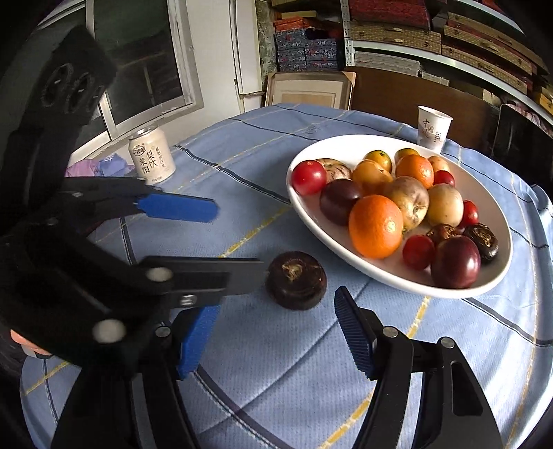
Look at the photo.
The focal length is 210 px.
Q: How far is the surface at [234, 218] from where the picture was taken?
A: Around 0.213 meters
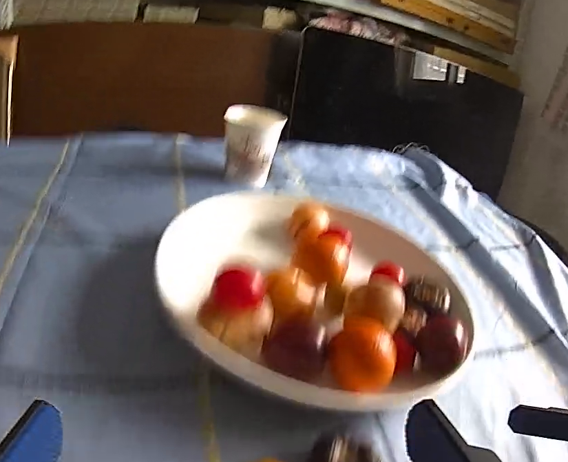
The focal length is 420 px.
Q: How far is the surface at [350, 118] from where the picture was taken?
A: Around 1.320 meters
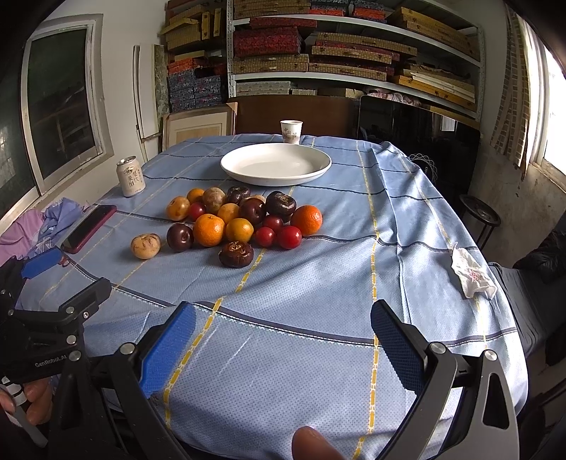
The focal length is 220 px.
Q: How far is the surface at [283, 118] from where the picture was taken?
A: Around 1.336 meters
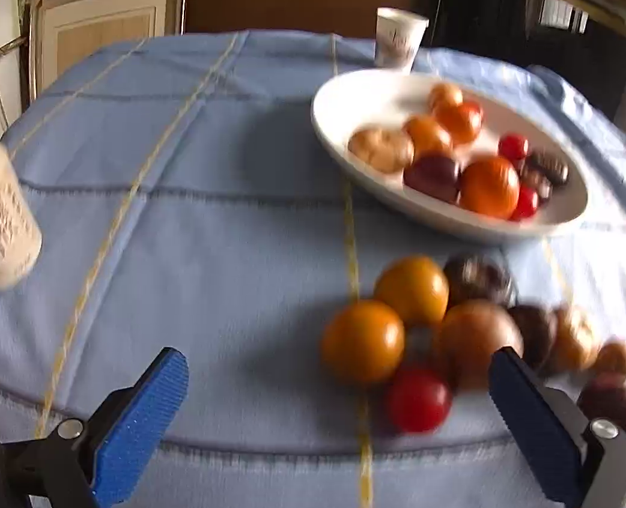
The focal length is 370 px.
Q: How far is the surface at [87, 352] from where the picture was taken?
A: Around 0.162 meters
